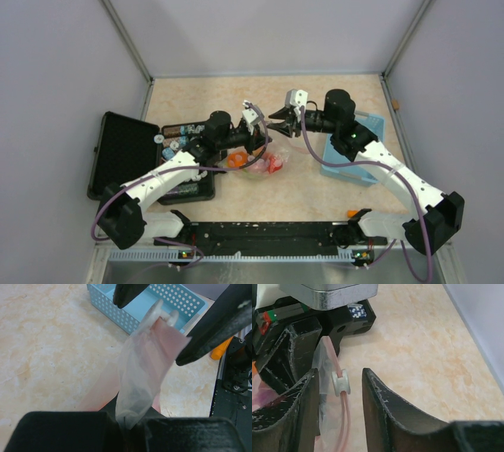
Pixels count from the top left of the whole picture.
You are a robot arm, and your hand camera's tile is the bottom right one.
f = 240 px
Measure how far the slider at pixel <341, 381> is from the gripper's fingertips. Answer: approximately 1.2 cm
